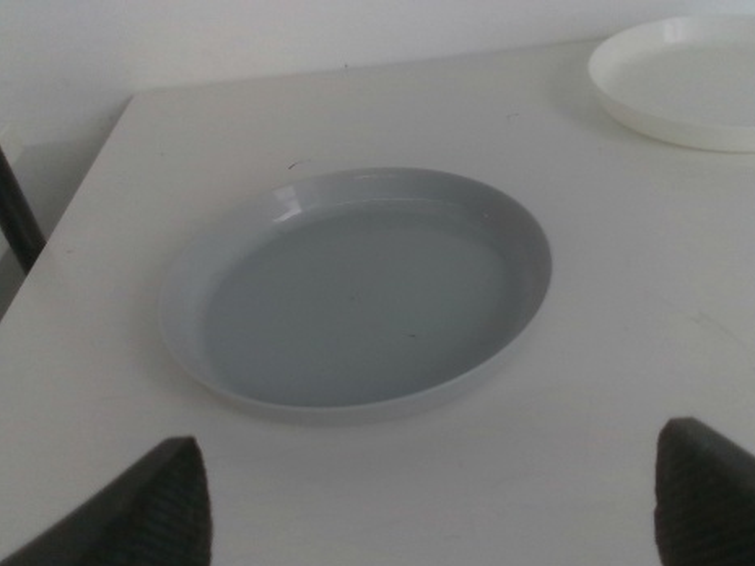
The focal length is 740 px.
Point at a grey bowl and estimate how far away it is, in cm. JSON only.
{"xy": [358, 291], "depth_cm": 37.9}
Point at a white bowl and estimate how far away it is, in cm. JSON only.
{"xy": [741, 82], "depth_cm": 52.5}
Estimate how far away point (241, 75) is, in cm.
61.1
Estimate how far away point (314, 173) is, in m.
0.482
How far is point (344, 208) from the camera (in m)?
0.439
